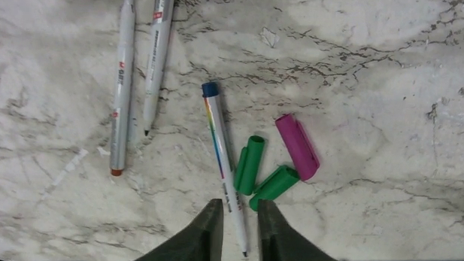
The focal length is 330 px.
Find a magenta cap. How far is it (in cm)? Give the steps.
Location: (290, 128)
Opposite edges: (285, 115), (312, 176)
Size in pixels = sqrt((312 - 285)^2 + (176 - 115)^2) = 67 px
Real size ≈ 4.1 cm
Depth = focal length * real size / size in pixels = 330 * 4.1 / 67 = 20.2 cm
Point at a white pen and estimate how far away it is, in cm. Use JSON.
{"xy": [126, 22], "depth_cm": 19.7}
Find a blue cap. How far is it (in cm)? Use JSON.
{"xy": [210, 87], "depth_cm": 19.9}
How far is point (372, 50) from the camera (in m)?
0.172
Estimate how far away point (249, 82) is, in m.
0.199
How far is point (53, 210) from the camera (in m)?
0.307
